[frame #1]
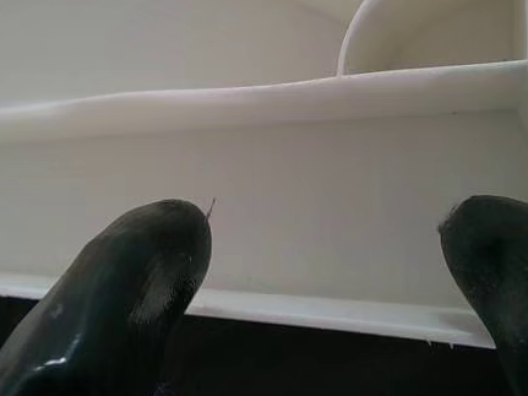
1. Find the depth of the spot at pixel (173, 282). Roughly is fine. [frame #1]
88 millimeters
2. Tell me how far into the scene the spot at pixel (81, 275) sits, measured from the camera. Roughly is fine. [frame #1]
66 millimeters
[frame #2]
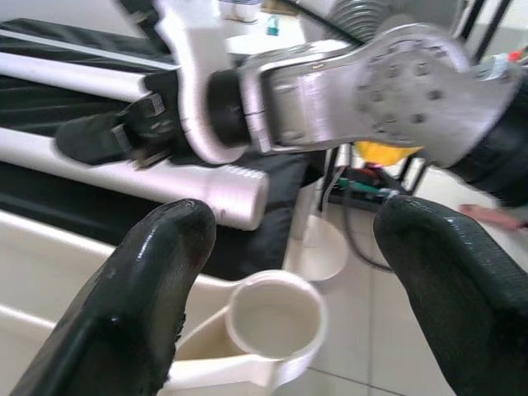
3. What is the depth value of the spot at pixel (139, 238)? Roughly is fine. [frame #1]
75 millimeters
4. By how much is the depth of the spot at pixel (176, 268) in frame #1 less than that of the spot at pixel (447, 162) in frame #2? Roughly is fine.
82 millimeters
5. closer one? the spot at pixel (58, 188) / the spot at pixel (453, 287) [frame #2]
the spot at pixel (453, 287)
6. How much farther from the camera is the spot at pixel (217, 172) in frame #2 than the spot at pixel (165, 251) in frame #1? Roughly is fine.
222 millimeters
